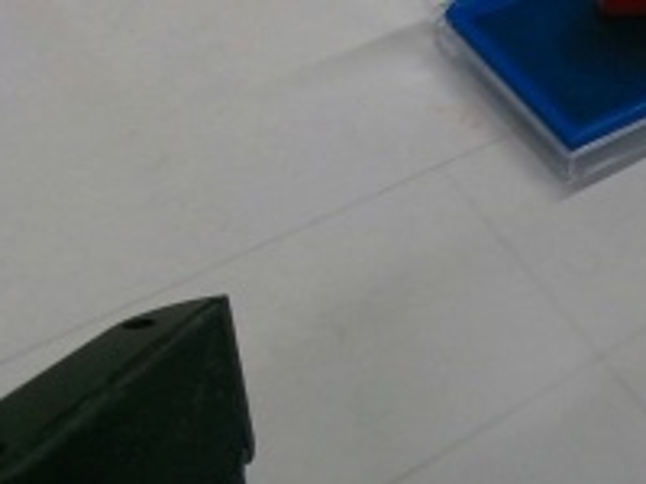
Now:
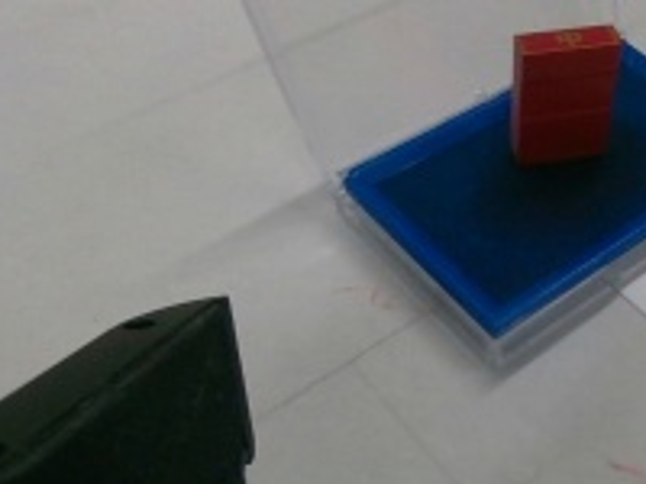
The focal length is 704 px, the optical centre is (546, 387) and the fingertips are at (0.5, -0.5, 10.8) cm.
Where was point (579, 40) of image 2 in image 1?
out of view
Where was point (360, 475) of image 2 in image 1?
[443, 254]
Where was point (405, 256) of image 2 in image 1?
[495, 79]
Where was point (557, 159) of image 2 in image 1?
[636, 13]
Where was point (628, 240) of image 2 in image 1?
out of view
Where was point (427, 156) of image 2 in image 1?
out of view
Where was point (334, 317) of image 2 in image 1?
[427, 130]
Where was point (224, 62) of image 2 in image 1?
out of view
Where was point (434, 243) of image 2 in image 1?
[522, 70]
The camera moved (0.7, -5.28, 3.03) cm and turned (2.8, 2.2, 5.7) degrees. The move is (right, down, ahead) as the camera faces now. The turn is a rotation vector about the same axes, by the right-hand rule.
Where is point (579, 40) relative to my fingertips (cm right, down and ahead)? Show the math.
In image 1: out of view, so can't triangulate
Depth ≈ 21.0 cm
Right of the camera = (x - centre x) × depth / focal length = (579 - 546) × 21.0 / 704 = 1.0 cm
Down from the camera = (y - centre y) × depth / focal length = (40 - 387) × 21.0 / 704 = -10.4 cm
Offset = (right, down, depth) - fingertips = (1.0, -10.4, 21.0) - (0.5, -0.5, 10.8) = (0.5, -9.9, 10.2) cm
Is that point where the fingertips would close? no
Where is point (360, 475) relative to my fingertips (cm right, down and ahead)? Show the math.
In image 1: (443, 254)
Lens distortion: small
Without the rotation = (443, 254) rotated by (-2.8, -2.2, -5.7) degrees = (405, 301)
Parallax in y = 301 - 475 = -174 px
Pixels from centre = 301 - 387 = -86 px
Depth = (focal length × move down - pixels from centre × move ahead) / parallax = (704 × (-5.28) - (-86) × 3.03) / (-174) = (-3717.12 - (-260.58)) / (-174) = -3456.54 / (-174) = 19.9 cm
Right of the camera = (x - centre x) × depth / focal length = (360 - 546) × 19.9 / 704 = -5.3 cm
Down from the camera = (y - centre y) × depth / focal length = (475 - 387) × 19.9 / 704 = 2.5 cm
Offset = (right, down, depth) - fingertips = (-5.3, 2.5, 19.9) - (0.5, -0.5, 10.8) = (-5.8, 3.0, 9.1) cm
Is that point where the fingertips would close? no
